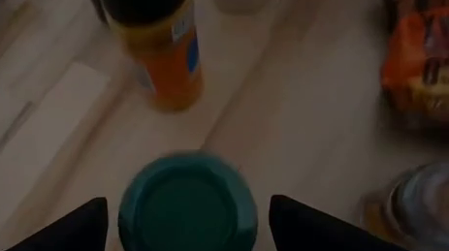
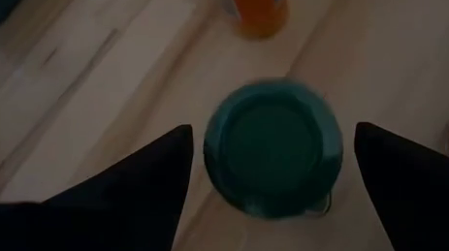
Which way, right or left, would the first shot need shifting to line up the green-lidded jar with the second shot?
right

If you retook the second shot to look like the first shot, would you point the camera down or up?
up

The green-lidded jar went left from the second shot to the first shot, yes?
yes

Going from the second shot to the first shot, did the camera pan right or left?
right

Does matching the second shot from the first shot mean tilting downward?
yes

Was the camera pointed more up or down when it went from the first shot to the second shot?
down

